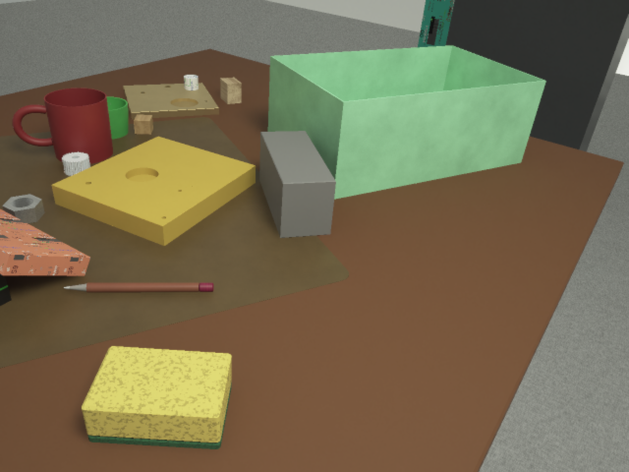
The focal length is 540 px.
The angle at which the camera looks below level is 32°.
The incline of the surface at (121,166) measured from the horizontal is 0°.
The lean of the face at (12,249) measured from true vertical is 61°.
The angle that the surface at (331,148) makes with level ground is 90°.
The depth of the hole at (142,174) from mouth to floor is 0.9 cm.
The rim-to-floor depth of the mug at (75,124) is 7.3 cm.
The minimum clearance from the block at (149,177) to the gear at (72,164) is 2.7 cm.
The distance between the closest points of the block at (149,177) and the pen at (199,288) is 6.9 cm.
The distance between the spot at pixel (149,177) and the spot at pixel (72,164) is 9.8 cm.
